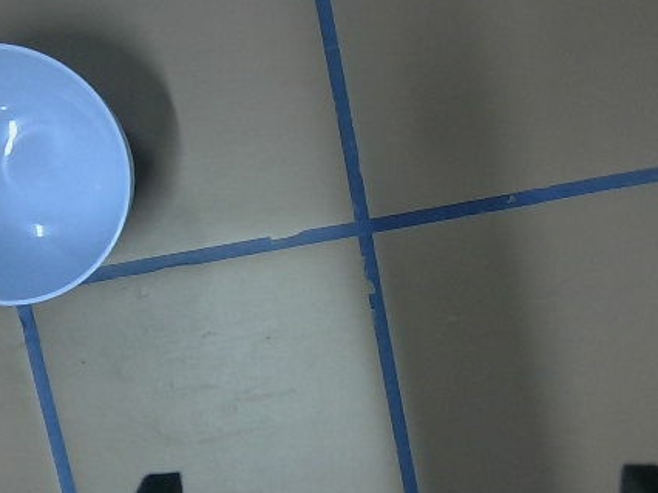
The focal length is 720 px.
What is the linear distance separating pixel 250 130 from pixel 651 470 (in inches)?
14.86

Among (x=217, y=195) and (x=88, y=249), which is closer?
(x=88, y=249)

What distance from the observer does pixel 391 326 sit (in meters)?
0.498

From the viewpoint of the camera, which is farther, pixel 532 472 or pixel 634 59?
pixel 532 472

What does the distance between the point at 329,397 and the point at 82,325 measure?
17.9 cm

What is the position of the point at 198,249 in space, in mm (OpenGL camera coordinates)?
(-89, -2, -491)

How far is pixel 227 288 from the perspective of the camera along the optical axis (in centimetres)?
49.5

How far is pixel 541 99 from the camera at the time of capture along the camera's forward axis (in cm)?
47.3

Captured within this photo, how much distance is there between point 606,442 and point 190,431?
0.967 feet

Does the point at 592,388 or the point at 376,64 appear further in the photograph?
the point at 592,388

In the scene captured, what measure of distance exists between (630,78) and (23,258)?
416 millimetres

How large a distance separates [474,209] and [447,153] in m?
0.043

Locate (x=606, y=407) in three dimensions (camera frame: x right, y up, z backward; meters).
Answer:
(0.196, -0.113, -0.505)

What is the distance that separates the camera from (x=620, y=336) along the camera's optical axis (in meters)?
0.497

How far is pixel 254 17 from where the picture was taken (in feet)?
1.534

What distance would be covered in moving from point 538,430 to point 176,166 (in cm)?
31.2

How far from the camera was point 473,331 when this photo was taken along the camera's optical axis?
498 mm

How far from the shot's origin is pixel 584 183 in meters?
0.481

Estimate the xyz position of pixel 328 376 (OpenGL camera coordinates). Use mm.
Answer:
(0, -91, -505)

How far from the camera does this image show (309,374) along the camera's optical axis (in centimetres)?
50.4

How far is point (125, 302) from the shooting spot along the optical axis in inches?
19.59
